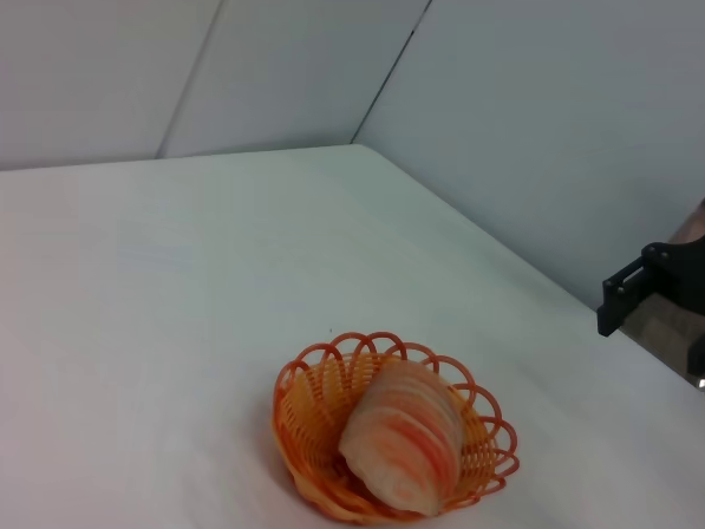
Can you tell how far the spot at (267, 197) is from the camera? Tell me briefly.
67.6 cm from the camera.

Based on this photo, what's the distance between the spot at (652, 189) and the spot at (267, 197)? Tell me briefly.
About 45.4 cm apart.

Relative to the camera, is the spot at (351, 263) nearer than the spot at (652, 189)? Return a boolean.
True

